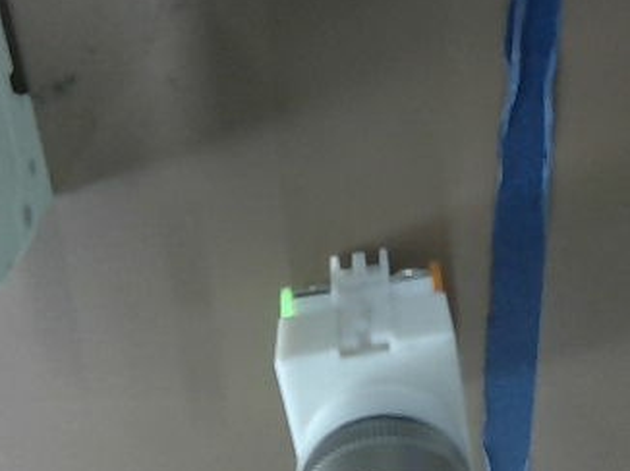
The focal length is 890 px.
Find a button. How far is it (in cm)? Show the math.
Position in the image: (372, 441)
Endpoints: (293, 444), (466, 425)
Apparent size = √((466 − 293)² + (444 − 425)²) = 174 px
Physical size ≈ 2.8 cm
Depth = focal length × physical size ÷ apparent size = 890 × 2.8 ÷ 174 = 14.3 cm
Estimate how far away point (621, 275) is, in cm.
18.0
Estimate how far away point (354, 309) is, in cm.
15.8
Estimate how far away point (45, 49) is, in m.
0.156
